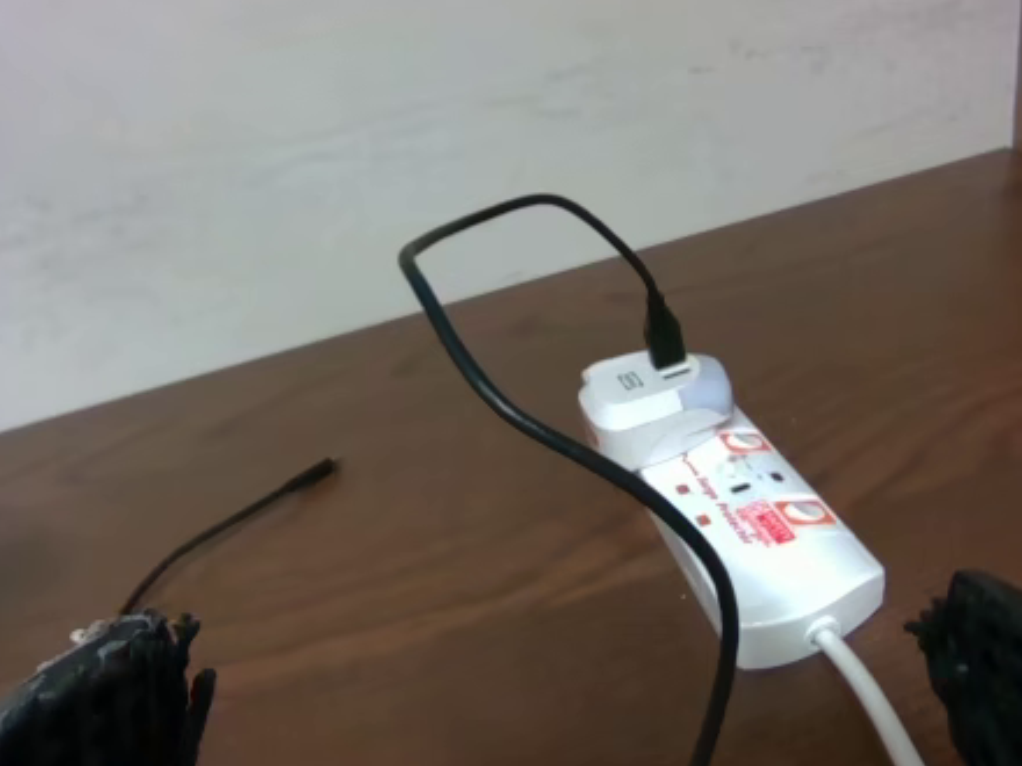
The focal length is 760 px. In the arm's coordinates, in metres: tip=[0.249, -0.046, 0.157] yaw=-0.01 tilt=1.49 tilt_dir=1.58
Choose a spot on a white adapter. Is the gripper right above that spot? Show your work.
White adapter: pixel (670, 425)
Where the gripper would land: below the image
Offset right in the image ≈ 0.039 m
Offset up in the image ≈ 0.226 m
Image right, in the arm's axes = (cos(yaw), sin(yaw)) = (cos(-0.01), sin(-0.01)) = (1.000, -0.010)
Image up, in the arm's axes = (-sin(yaw), cos(yaw)) = (0.010, 1.000)
Move = offset right × image right + offset up × image up = 0.039 × (1.000, -0.010) + 0.226 × (0.010, 1.000) = (0.041, 0.226) m
New position = tip + move = (0.249, -0.046) + (0.041, 0.226) = (0.290, 0.180) m
Length of the move = √(0.041² + 0.226²) = 0.230 m
Lined up (within 0.02 m)? 0.230 ≥ 0.02, so no
